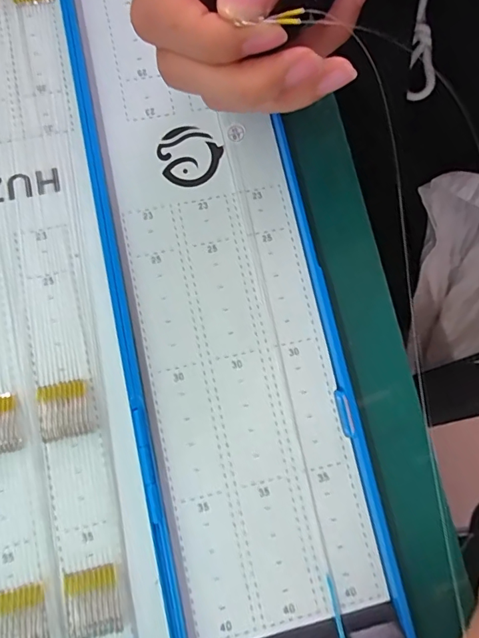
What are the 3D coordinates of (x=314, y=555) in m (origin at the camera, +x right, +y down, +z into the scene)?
(0.027, 0.090, 0.216)

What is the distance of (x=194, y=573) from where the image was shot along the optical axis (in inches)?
8.20

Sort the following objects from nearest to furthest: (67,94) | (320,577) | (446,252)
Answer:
(67,94), (320,577), (446,252)

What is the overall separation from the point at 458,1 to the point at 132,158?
25.3 centimetres

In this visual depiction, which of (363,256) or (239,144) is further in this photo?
(363,256)

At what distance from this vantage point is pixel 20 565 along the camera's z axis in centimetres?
19.7

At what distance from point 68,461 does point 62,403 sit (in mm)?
23

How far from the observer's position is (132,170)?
19.7 cm

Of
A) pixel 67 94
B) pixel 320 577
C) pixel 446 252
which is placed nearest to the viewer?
pixel 67 94

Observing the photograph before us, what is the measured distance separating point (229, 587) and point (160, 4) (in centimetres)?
21.6

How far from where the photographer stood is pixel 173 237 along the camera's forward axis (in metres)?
0.20

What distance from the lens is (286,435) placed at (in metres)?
0.21

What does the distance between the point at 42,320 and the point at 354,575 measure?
0.16 metres

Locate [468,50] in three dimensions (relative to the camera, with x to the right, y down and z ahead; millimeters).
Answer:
(157, -186, 305)

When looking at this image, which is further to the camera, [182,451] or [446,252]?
[446,252]

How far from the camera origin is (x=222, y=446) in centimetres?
20.9

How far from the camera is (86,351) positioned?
7.80 inches

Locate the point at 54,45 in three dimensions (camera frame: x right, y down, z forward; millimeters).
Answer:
(-87, -128, 189)

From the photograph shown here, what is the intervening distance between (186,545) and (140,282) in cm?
10.6

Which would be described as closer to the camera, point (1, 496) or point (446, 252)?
point (1, 496)

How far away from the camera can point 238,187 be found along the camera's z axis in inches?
8.12

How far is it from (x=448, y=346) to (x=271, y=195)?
0.848ft

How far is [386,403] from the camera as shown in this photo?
22.5 centimetres
